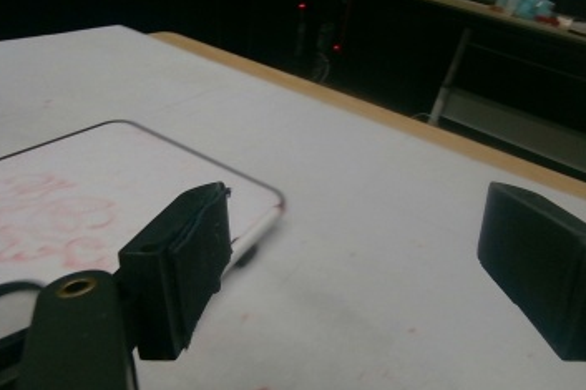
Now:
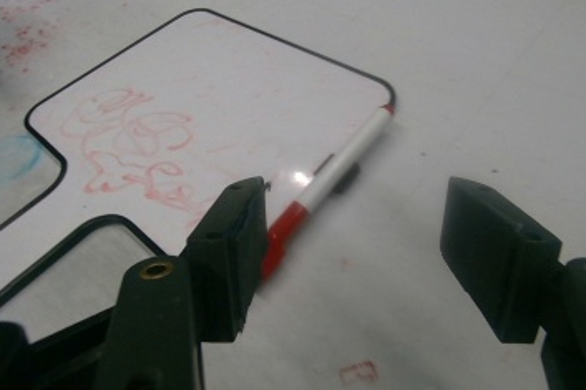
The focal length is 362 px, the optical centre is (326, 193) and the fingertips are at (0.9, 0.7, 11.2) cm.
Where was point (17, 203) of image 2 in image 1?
out of view
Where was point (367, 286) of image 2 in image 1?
[263, 333]
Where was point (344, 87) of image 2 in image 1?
[246, 191]
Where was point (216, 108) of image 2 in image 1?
[137, 198]
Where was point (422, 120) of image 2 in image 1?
[302, 219]
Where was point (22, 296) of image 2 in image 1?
out of view
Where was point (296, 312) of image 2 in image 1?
[205, 355]
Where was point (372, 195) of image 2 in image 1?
[265, 268]
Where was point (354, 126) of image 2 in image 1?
[252, 220]
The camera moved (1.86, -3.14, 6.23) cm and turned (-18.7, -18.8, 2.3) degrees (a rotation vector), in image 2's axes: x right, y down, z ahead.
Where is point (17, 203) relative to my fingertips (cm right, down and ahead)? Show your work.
Match in image 1: out of view, so can't triangulate
Depth by eye ≈ 20.3 cm
Right of the camera ≈ -17.5 cm
Down from the camera ≈ 0.5 cm
Offset = (right, down, depth) − fingertips = (-17.5, 0.5, 20.3) − (0.9, 0.7, 11.2) = (-18.4, -0.2, 9.1) cm
Would the fingertips close on that exact spot? no
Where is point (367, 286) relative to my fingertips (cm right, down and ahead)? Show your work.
Match in image 1: (263, 333)
Lens distortion: small
Without the rotation = (263, 333) rotated by (18.7, 18.8, -2.3) degrees = (387, 207)
Disparity in y = 207 − 286 = -79 px
Pixels from centre = 207 − 193 = 14 px
Depth = (focal length × move down − pixels from centre × move ahead) ÷ disparity = (362 × (-3.14) − 14 × 6.23) ÷ (-79) = (-1136.68 − 87.22) ÷ (-79) = -1223.9 ÷ (-79) = 15.5 cm
Right of the camera = (x − centre x) × depth ÷ focal length = (367 − 326) × 15.5 ÷ 362 = 1.8 cm
Down from the camera = (y − centre y) × depth ÷ focal length = (286 − 193) × 15.5 ÷ 362 = 4.0 cm
Offset = (right, down, depth) − fingertips = (1.8, 4.0, 15.5) − (0.9, 0.7, 11.2) = (0.9, 3.3, 4.3) cm
Would the fingertips close on that exact spot? no
